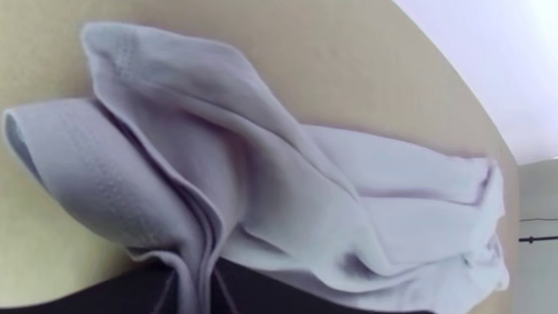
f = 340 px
Along the viewing direction, how far away is the point at (34, 216)?
about 11.1 cm
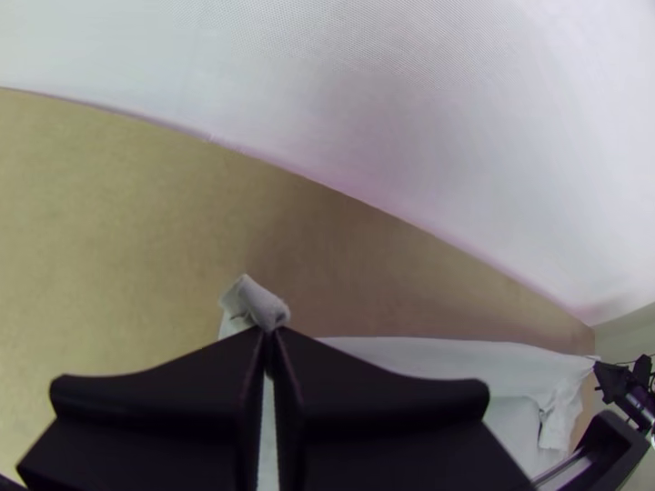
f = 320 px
Along the viewing direction, how far away is the point at (250, 93)?
about 16.3 cm
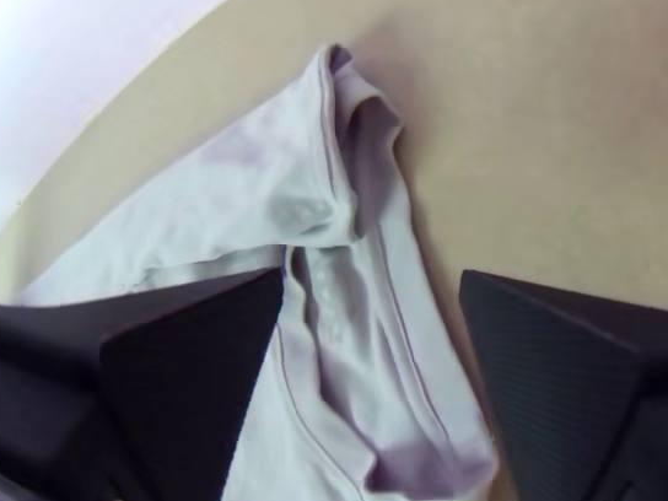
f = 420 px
Along the viewing direction, how far away is the point at (116, 156)?
about 35.2 cm
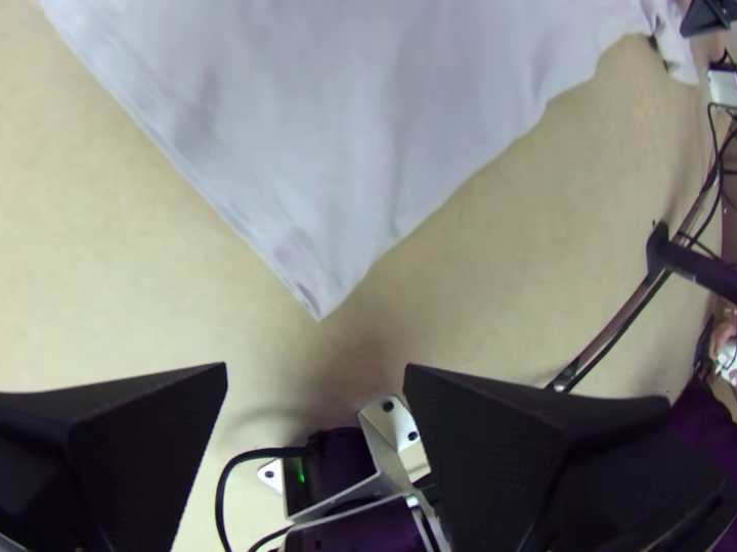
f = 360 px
Along the viewing direction, how far away is the point at (251, 455)?
about 19.9 cm
